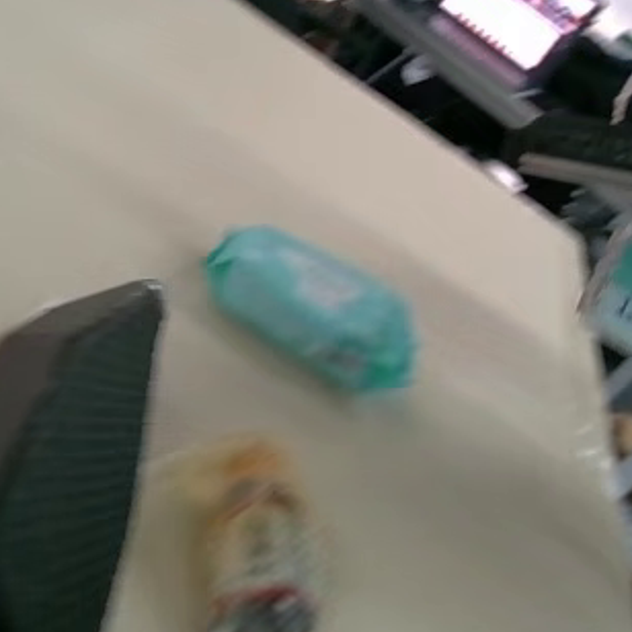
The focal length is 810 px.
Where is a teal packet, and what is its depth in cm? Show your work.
Pixel: (312, 304)
Endpoints: (222, 243), (411, 369)
Span in pixels = √((411 - 222)² + (369 - 243)²) = 227 px
True span ≈ 8.8 cm
Depth = focal length · true span / span in pixels = 810 · 8.8 / 227 = 31.4 cm
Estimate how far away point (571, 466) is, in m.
0.355
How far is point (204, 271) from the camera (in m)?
0.307
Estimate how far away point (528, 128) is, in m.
0.249
